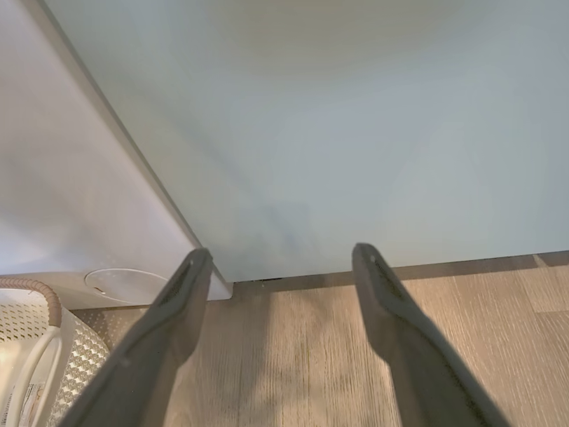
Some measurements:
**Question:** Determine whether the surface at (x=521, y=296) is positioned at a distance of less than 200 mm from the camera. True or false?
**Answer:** false

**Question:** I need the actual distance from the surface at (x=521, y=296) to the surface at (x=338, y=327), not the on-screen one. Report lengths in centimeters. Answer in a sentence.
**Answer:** The real-world distance between the surface at (x=521, y=296) and the surface at (x=338, y=327) is approximately 24.3 cm.

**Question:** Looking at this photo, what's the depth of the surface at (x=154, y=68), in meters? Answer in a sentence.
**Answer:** The surface at (x=154, y=68) sits 0.189 m from the camera.

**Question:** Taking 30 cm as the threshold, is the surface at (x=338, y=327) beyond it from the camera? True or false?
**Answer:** true

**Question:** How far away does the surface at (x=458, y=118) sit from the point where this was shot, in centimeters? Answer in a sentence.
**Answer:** The surface at (x=458, y=118) lies at roughly 22.5 cm from the camera.

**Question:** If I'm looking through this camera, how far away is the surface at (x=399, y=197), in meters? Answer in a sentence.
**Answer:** From the viewpoint of this photo, the surface at (x=399, y=197) is 0.291 m away.

